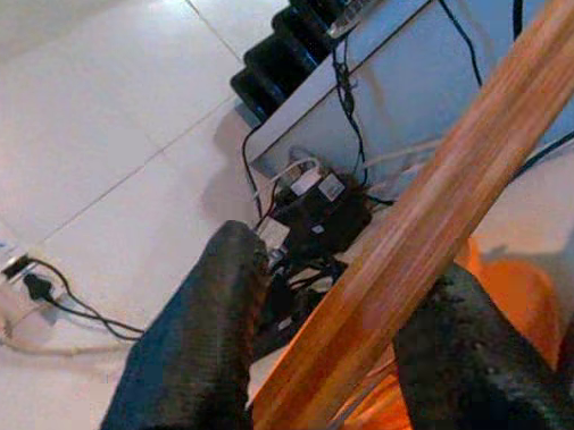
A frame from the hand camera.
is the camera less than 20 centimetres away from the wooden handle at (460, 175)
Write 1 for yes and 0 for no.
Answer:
1
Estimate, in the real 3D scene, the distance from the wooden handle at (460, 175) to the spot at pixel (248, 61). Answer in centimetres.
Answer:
75.3 centimetres
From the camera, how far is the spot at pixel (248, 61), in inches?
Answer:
30.7 inches
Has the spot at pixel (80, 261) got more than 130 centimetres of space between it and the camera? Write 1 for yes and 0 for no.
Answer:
0
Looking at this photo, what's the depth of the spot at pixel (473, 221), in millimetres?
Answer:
77 millimetres
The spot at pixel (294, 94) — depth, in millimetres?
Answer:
686 millimetres
